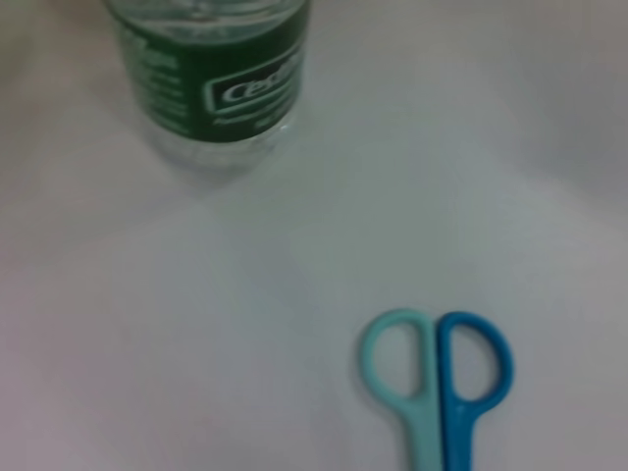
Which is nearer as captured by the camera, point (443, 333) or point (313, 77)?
point (443, 333)

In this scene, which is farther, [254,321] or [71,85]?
[71,85]

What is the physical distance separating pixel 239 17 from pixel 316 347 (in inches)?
4.40

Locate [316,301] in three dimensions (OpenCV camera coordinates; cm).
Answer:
(0.3, 2.3, 21.2)

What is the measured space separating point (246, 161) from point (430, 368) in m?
0.098

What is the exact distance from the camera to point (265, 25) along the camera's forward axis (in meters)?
0.151

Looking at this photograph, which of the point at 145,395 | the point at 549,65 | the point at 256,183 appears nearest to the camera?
the point at 145,395

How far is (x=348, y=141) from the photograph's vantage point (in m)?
0.233

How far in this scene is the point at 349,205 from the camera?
0.736ft

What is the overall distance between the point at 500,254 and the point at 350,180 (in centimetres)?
6.2

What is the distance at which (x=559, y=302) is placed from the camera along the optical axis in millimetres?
219

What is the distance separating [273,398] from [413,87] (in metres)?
0.134

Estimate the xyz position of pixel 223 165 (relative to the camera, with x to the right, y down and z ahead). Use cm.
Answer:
(-3.0, -2.6, 21.6)

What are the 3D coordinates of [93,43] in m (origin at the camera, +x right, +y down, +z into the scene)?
(-0.084, -0.076, 0.237)

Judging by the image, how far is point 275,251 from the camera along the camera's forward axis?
21.6 centimetres

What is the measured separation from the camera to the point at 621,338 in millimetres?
217

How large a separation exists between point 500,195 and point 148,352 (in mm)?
142

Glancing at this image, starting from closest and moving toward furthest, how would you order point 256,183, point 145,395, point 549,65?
1. point 145,395
2. point 256,183
3. point 549,65

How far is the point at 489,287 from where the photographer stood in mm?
219

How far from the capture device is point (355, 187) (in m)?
0.227

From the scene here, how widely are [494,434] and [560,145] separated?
116mm

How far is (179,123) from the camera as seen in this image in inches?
7.45
